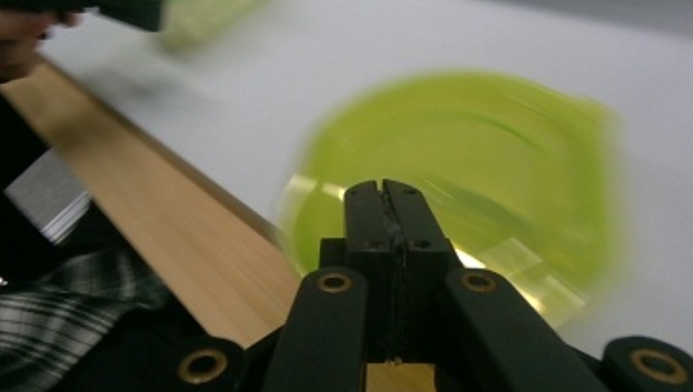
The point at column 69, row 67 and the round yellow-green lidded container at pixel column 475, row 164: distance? approx 14.9 inches
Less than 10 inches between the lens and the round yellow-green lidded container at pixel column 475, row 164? yes
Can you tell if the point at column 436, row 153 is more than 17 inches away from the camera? no
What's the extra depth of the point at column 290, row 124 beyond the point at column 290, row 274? Roughly 1.6 inches.
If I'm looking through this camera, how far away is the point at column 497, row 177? Close to 7.8 inches.
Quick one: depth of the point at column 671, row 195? Depth: 7.0 inches.
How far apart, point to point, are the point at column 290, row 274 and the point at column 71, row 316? Estimated: 7.1 inches.
